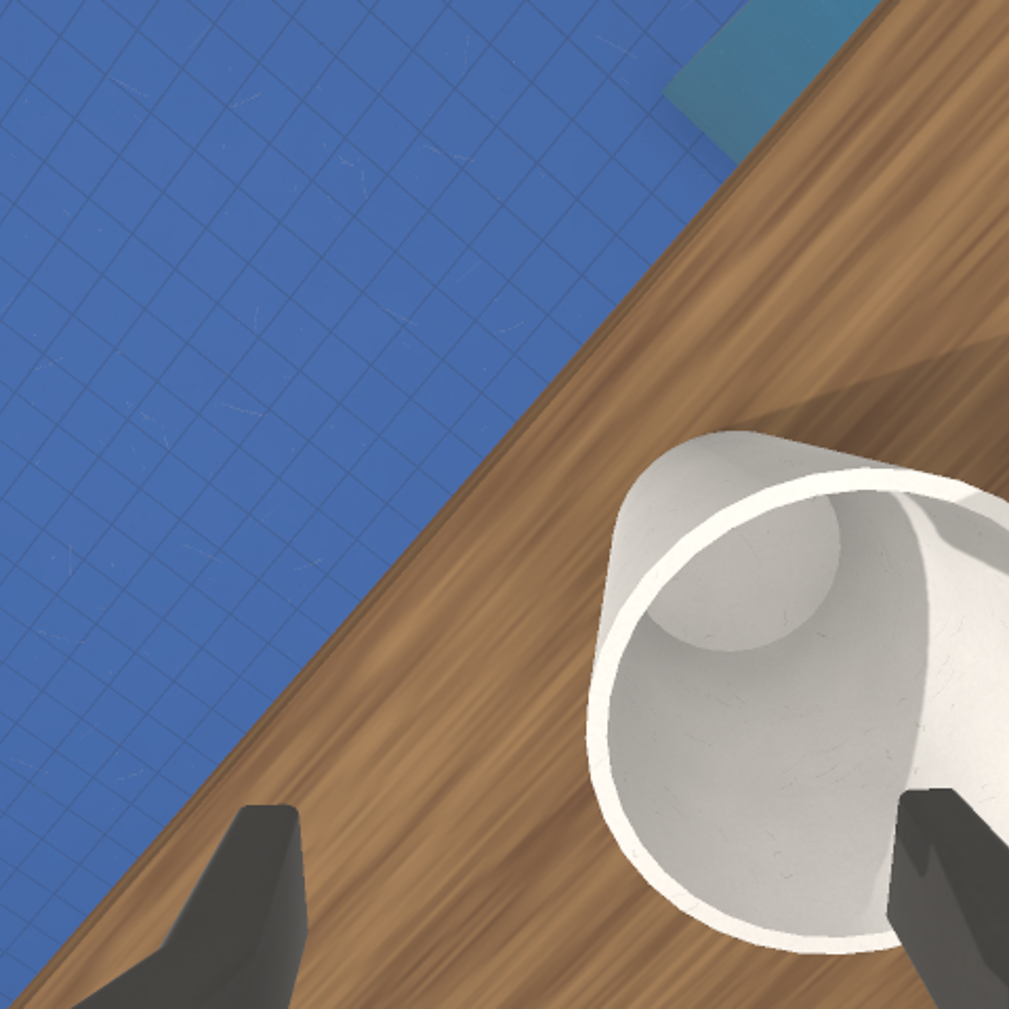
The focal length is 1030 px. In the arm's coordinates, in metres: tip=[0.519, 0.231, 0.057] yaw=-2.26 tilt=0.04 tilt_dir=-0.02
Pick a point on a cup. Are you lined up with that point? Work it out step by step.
Cup: at (833, 682)
Spot straight below the gripper: (557, 529)
Gap right in the image ≈ 0.056 m
Gap up in the image ≈ -0.025 m
Image right, in the arm's axes = (cos(yaw), sin(yaw)) = (cos(-2.26), sin(-2.26)) = (-0.636, -0.772)
Image up, in the arm's axes = (-sin(yaw), cos(yaw)) = (0.772, -0.636)
Move = gap right × image right + gap up × image up = 0.056 × (-0.636, -0.772) + (-0.025) × (0.772, -0.636) = (-0.055, -0.027) m
New position = tip + move = (0.519, 0.231) + (-0.055, -0.027) = (0.464, 0.204) m
Length of the move = √((-0.055)² + (-0.027)²) = 0.061 m
Lined up (within 0.02 m)? 0.061 ≥ 0.02, so no
